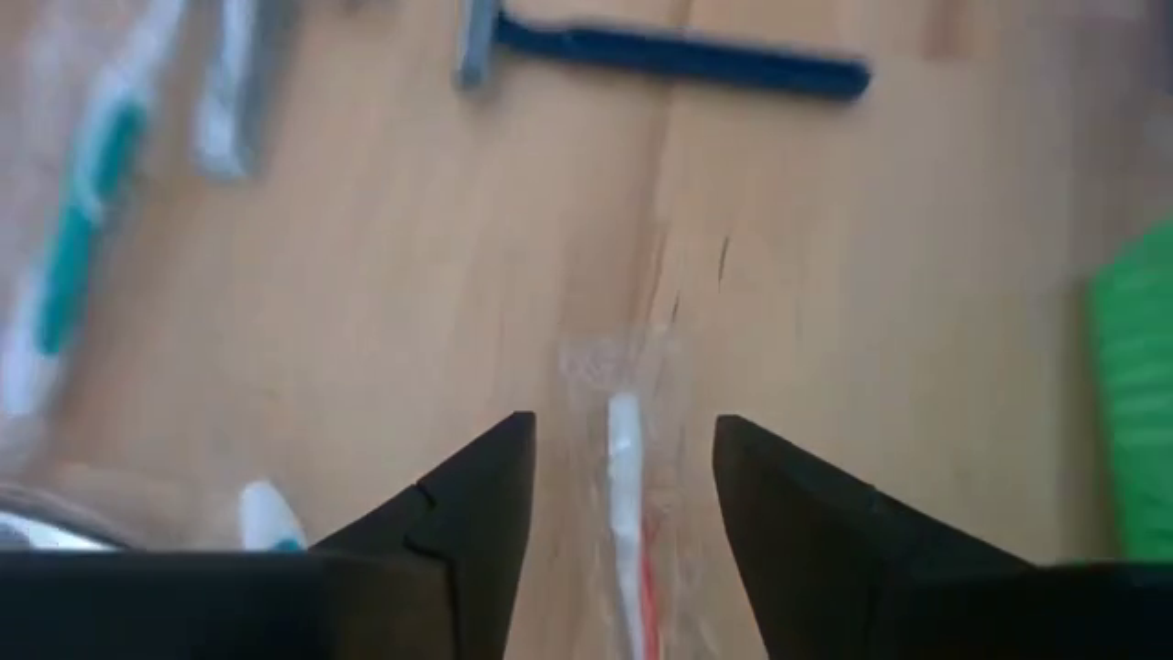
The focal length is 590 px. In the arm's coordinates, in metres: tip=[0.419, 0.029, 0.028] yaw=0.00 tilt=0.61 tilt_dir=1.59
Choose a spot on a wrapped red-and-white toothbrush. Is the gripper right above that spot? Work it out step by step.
Wrapped red-and-white toothbrush: at (627, 484)
Where the gripper would land: (625, 448)
Error right in the image ≈ 0.000 m
Error up in the image ≈ -0.008 m
Image right, in the arm's axes = (cos(yaw), sin(yaw)) = (cos(0.00), sin(0.00)) = (1.000, 0.000)
Image up, in the arm's axes = (-sin(yaw), cos(yaw)) = (0.000, 1.000)
Move = error right × image right + error up × image up = 0.000 × (1.000, 0.000) + (-0.008) × (0.000, 1.000) = (0.000, -0.008) m
Goal = tip + move = (0.419, 0.029) + (0.000, -0.008) = (0.419, 0.021) m
Distance to move = √(0.000² + (-0.008)²) = 0.008 m
Lined up (within 0.02 m)? 0.008 < 0.02, so yes
